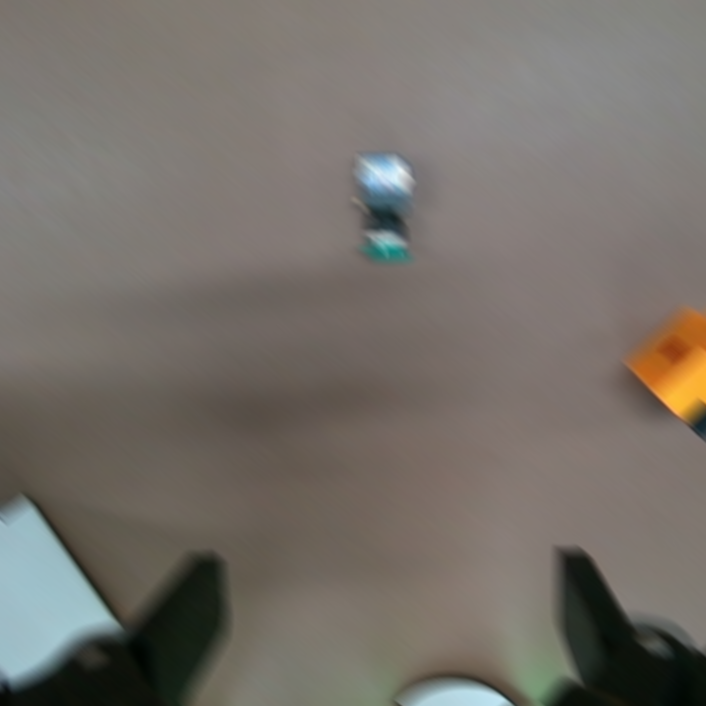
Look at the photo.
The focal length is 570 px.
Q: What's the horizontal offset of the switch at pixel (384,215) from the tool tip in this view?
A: My estimate is 2.2 cm left.
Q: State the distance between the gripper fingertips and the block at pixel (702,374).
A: Around 34.7 cm, I'd say.
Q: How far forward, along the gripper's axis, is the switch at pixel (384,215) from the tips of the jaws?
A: Approximately 30.7 cm.
